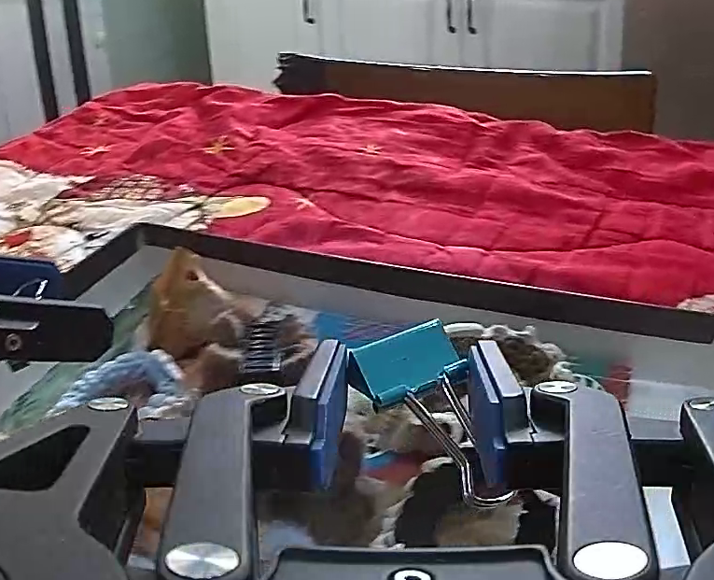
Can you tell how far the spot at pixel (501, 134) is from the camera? I'd estimate 55.1 cm.
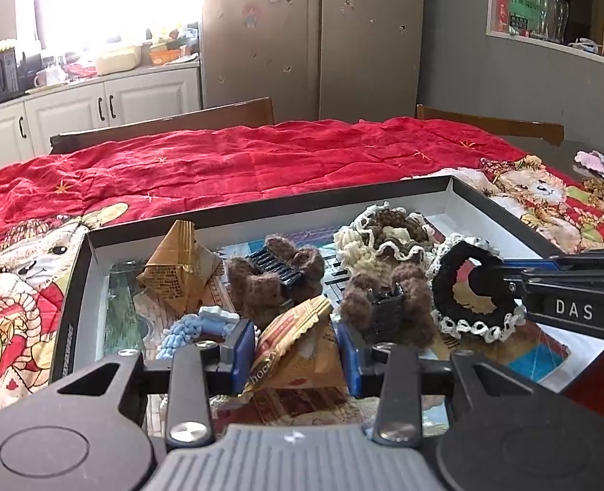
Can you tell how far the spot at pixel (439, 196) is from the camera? I'd estimate 31.8 cm.
